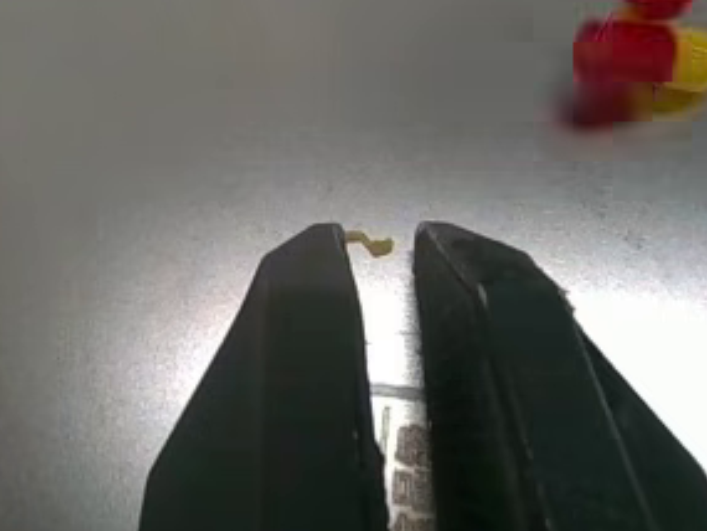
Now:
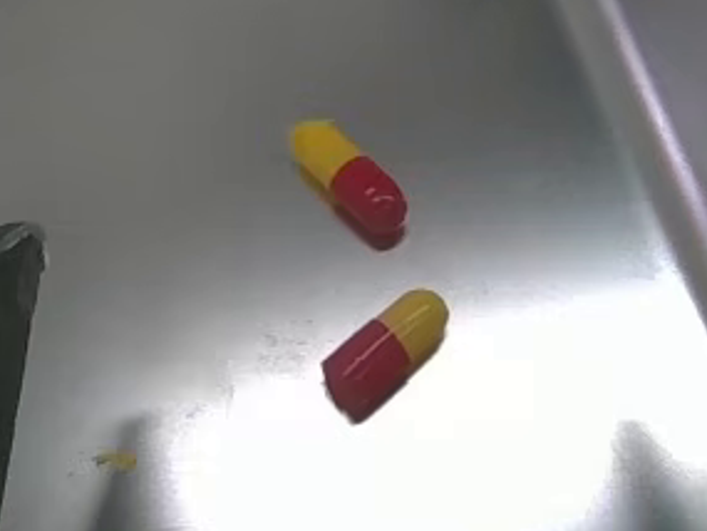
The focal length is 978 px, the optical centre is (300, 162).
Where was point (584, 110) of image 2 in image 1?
out of view
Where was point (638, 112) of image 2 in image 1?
out of view
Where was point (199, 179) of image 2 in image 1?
out of view
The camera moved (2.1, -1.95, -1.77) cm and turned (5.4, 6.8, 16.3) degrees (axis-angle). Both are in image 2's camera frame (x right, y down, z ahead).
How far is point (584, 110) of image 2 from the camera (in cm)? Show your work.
In image 1: out of view, so can't triangulate
Depth by eye ≈ 14.7 cm
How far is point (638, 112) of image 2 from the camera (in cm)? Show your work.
In image 1: out of view, so can't triangulate
Depth by eye ≈ 14.4 cm
